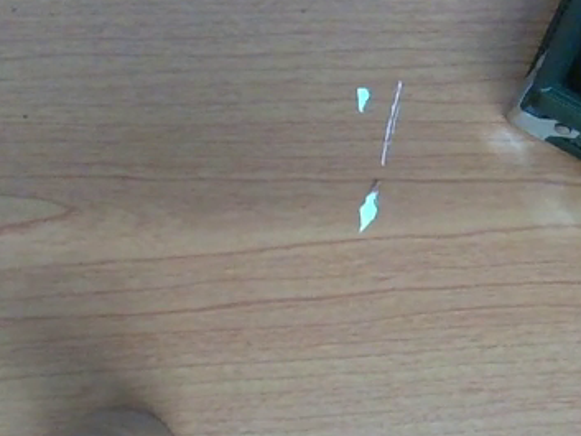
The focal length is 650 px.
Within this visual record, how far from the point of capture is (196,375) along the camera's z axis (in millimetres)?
207

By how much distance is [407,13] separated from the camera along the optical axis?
0.231 metres

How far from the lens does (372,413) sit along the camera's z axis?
21.1 centimetres

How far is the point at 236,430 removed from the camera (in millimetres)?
206

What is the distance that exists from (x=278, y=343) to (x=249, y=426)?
0.029 m

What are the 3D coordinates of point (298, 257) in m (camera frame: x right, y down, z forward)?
(0.003, 0.013, 0.215)

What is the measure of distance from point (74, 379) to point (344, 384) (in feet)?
0.289

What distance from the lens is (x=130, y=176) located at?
21.4cm

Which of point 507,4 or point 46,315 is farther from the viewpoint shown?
point 507,4

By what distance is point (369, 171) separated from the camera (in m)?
0.222

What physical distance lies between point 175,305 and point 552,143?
0.141 meters

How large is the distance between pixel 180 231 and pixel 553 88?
125 mm

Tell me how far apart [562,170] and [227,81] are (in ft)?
0.395

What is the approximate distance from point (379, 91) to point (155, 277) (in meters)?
0.099

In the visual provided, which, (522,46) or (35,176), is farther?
(522,46)

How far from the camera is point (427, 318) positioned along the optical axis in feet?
0.711

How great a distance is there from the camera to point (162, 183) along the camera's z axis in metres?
0.215

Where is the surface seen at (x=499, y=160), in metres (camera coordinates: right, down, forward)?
(0.073, -0.020, 0.227)

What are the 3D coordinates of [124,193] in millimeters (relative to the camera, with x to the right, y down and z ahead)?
(-54, -8, 213)

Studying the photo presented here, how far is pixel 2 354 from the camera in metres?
0.202
